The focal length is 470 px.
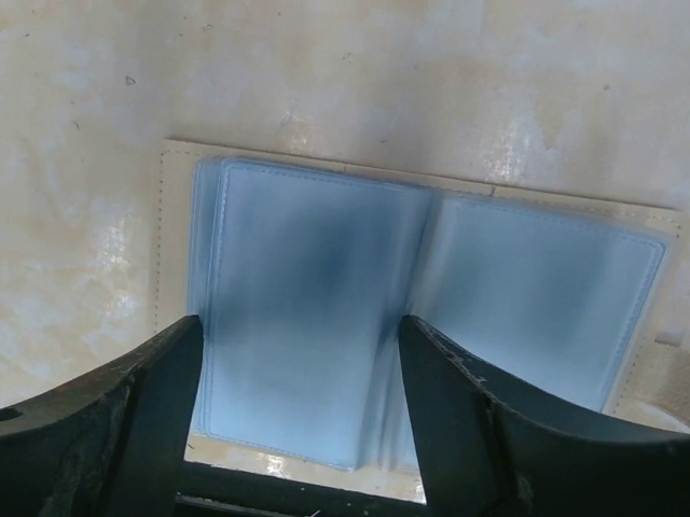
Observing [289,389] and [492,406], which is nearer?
[492,406]

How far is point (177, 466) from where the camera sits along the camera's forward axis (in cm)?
11.5

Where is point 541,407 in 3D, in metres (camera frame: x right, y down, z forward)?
(0.033, 0.025, 0.081)

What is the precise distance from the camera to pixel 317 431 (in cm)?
16.2

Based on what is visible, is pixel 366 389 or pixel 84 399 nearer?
pixel 84 399

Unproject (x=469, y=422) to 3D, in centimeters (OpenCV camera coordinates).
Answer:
(2.3, 3.0, 8.8)

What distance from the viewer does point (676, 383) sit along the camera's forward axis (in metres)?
0.15

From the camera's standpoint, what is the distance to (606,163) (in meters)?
0.14

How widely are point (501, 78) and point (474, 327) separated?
0.07 metres

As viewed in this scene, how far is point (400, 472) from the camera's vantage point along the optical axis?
169mm

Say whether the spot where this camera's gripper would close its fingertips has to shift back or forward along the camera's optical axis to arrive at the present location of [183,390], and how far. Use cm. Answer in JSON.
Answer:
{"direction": "back", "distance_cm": 2.8}

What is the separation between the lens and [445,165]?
140 millimetres

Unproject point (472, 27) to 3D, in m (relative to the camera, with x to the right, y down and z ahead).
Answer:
(0.035, -0.063, 0.130)

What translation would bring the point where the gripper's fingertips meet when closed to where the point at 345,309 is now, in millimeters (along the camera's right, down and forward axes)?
(14, -5, 1)

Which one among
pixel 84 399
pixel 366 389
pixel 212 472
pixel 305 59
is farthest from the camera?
pixel 212 472

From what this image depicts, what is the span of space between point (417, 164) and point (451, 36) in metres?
0.04

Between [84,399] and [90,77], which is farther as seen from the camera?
[90,77]

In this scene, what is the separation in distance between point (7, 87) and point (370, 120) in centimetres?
11.3

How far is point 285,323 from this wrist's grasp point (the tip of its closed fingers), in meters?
0.007

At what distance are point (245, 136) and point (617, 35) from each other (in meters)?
0.11

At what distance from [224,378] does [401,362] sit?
0.06 meters

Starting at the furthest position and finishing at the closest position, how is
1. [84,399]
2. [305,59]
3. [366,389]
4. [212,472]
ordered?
[212,472]
[366,389]
[305,59]
[84,399]

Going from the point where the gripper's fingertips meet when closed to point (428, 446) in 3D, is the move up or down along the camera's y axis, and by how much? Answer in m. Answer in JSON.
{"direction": "down", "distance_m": 0.024}

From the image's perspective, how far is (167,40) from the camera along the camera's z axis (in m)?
0.13

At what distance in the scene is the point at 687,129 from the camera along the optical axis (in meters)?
0.14

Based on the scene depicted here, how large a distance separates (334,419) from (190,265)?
0.07 metres

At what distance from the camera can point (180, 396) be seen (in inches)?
4.61
